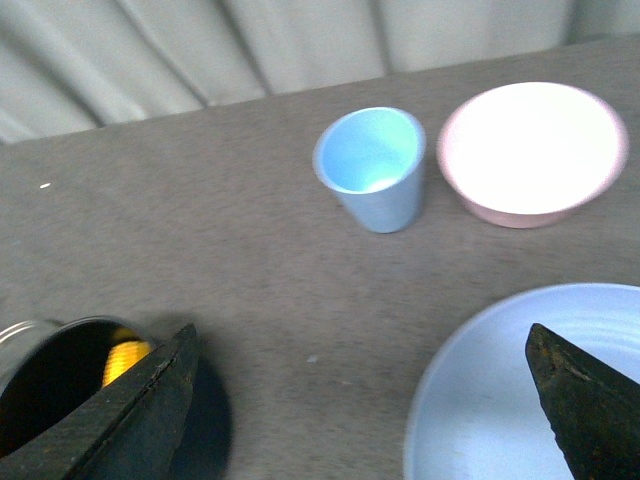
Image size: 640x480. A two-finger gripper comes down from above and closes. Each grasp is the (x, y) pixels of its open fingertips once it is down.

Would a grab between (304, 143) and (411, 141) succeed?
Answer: No

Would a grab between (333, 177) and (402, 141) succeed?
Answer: No

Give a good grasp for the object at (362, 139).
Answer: [[317, 191], [432, 150]]

